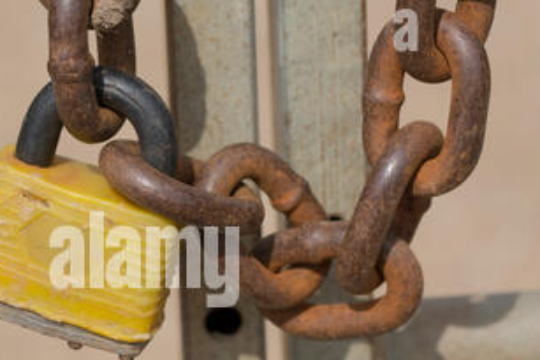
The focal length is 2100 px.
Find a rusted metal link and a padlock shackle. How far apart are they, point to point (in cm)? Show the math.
Rusted metal link: at (459, 109), depth ~ 48.7 cm
Padlock shackle: at (116, 100), depth ~ 48.8 cm
Offset in the image plane ~ 7.9 cm
Depth offset = 48.8 - 48.7 = 0.1 cm
Distance = sqrt(offset in the image plane**2 + depth offset**2) = sqrt(7.9**2 + 0.1**2) = 7.9 cm
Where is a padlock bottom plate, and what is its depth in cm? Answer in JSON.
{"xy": [50, 325], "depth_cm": 50.2}
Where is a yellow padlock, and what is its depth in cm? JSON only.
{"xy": [74, 230], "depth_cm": 49.3}
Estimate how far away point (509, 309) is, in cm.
54.4
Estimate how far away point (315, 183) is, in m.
0.527
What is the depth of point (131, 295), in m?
0.494
